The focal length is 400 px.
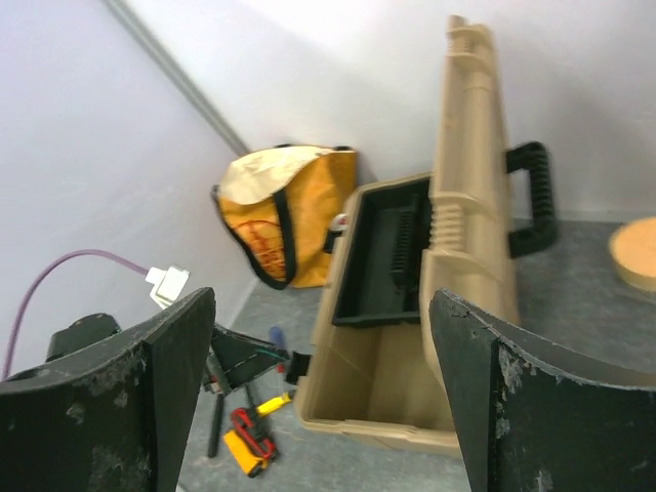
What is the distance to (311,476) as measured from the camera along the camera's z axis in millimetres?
666

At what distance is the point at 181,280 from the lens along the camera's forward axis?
1.568ft

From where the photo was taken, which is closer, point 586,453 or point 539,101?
point 586,453

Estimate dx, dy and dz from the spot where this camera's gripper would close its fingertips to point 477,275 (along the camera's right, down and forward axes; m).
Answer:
(0.106, 0.002, 0.127)

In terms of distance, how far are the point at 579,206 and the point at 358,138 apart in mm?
435

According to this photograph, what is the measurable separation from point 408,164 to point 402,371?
41.4 centimetres

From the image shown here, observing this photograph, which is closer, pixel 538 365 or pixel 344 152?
pixel 538 365

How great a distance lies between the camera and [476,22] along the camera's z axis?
0.54 metres

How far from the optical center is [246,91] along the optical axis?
88.5 cm

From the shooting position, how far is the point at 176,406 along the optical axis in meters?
0.11

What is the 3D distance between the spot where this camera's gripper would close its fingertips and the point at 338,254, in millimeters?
547

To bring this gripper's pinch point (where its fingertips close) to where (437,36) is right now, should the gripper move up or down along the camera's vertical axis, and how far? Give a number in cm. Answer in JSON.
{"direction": "up", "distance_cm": 32.6}

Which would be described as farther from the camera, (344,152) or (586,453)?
(344,152)

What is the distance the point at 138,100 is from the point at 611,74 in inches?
33.70

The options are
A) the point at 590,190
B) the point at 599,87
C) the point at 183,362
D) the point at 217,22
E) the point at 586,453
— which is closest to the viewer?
the point at 586,453

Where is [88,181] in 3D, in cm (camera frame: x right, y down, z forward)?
(-48.1, -13.3, 80.6)

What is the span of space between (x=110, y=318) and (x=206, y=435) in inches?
20.89

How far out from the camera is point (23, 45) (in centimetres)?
70.8

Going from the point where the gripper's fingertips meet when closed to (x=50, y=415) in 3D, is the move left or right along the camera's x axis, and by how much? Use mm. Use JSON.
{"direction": "left", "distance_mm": 39}

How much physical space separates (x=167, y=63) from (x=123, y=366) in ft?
3.17

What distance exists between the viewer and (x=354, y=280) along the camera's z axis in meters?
0.67

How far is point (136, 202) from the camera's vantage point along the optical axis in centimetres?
88.0

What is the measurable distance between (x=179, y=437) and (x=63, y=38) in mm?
904

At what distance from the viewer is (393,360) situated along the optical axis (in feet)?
2.34

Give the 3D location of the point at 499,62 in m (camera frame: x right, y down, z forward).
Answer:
(0.248, -0.265, 0.569)

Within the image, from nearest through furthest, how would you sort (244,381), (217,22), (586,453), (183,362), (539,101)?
(586,453) < (183,362) < (244,381) < (539,101) < (217,22)

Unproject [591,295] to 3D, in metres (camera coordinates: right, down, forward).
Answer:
(0.407, 0.074, 0.609)
